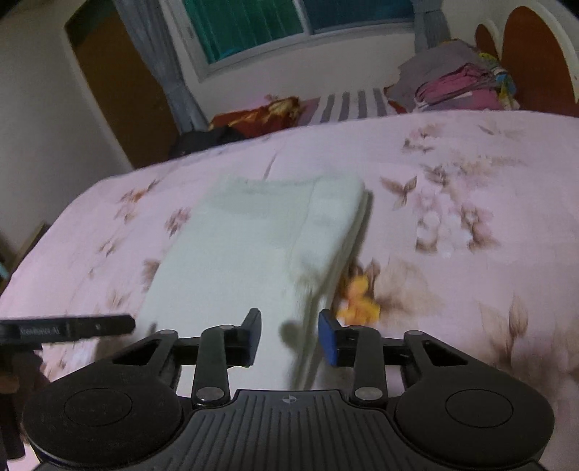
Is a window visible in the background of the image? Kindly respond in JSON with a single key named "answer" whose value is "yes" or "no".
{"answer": "yes"}
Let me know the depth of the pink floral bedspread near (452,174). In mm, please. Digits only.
277
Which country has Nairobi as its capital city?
Kenya
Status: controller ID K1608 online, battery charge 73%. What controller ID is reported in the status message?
The reported controller ID is K1608.
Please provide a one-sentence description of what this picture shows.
A black robotic gripper is positioned over a white piece of fabric lying on a floral-patterned bedspread, with a pile of clothes and other fabrics towards the back.
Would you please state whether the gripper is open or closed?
The gripper is open.
